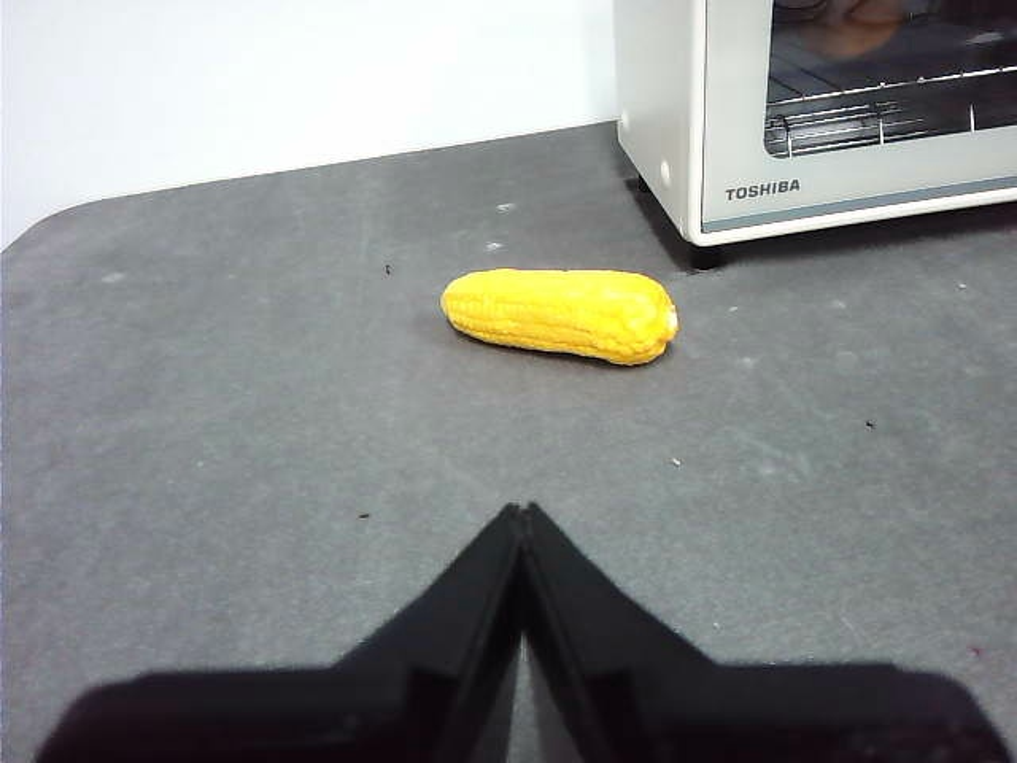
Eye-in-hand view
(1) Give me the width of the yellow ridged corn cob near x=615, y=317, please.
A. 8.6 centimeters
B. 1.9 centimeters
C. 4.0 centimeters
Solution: C. 4.0 centimeters
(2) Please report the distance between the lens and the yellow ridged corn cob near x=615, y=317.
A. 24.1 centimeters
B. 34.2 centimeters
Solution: B. 34.2 centimeters
